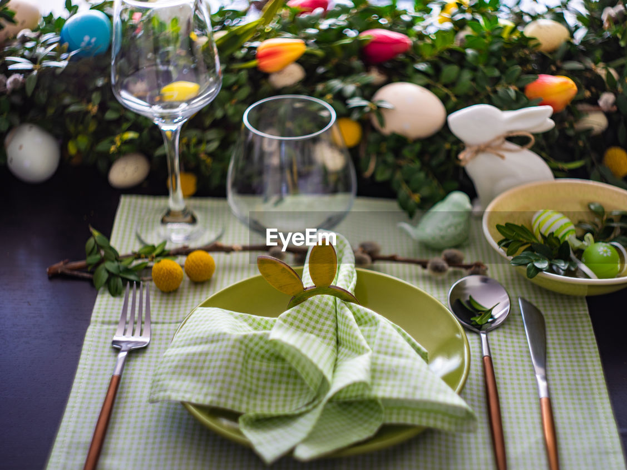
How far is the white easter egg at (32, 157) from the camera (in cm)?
73.5
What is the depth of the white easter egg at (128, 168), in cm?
75.1
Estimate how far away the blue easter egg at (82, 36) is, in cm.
70.4
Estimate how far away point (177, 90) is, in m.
0.592
